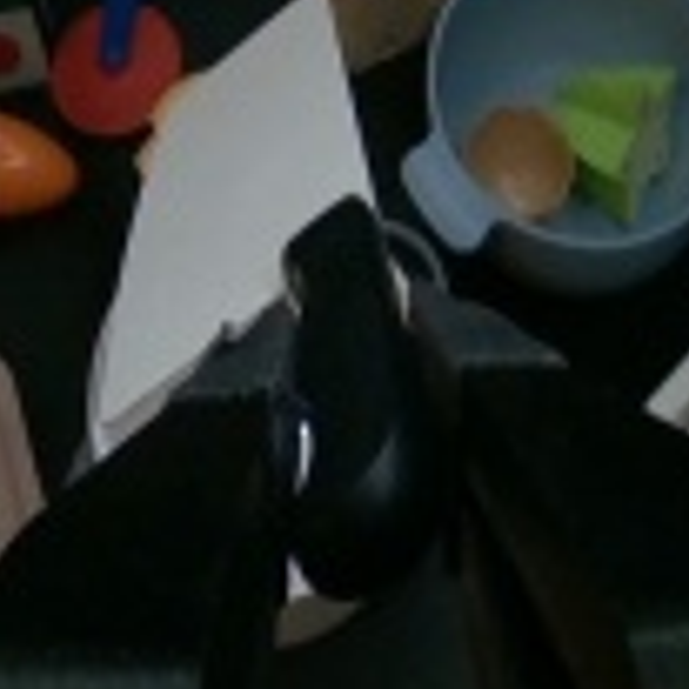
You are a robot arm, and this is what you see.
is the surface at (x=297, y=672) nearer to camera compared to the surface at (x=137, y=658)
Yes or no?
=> No.
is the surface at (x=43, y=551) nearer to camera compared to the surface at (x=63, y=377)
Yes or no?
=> Yes.
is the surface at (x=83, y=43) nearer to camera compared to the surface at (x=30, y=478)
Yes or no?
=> No.
